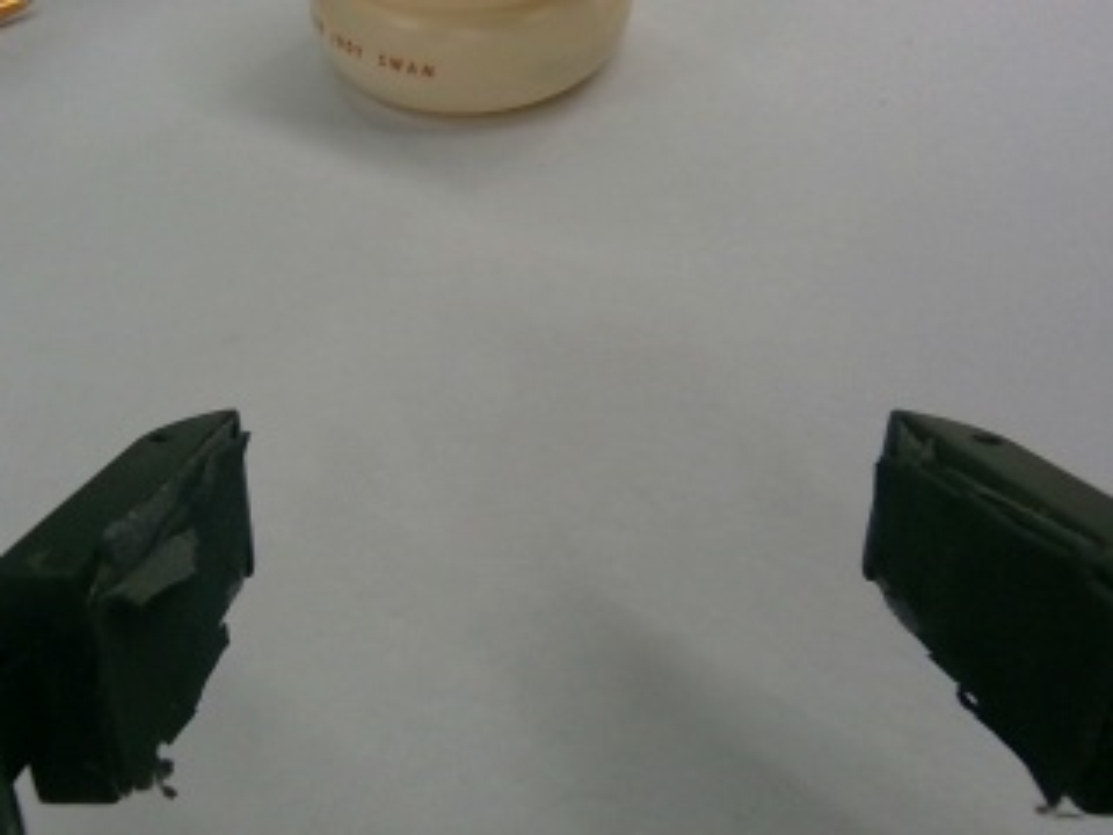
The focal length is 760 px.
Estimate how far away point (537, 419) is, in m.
0.170
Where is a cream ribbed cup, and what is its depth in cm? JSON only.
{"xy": [446, 57], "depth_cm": 21.2}
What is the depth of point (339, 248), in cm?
20.5
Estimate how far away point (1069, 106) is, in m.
0.228
